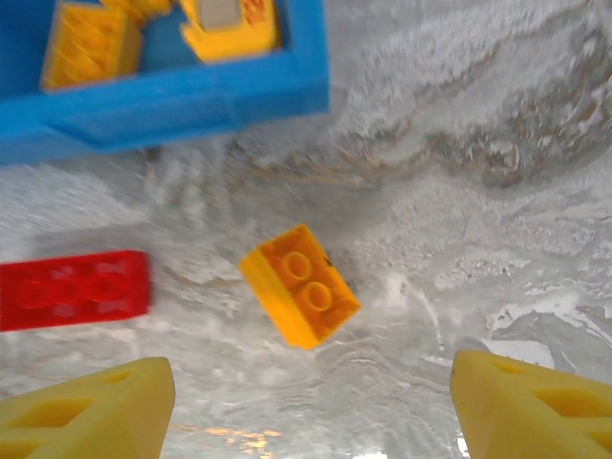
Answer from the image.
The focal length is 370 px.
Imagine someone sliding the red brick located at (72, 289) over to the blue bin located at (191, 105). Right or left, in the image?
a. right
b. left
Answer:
a.
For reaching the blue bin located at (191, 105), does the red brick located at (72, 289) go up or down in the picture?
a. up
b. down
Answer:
a.
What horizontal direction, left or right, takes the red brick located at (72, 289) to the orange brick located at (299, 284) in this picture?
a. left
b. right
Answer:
b.
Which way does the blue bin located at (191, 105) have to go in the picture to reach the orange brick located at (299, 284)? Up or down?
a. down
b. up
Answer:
a.
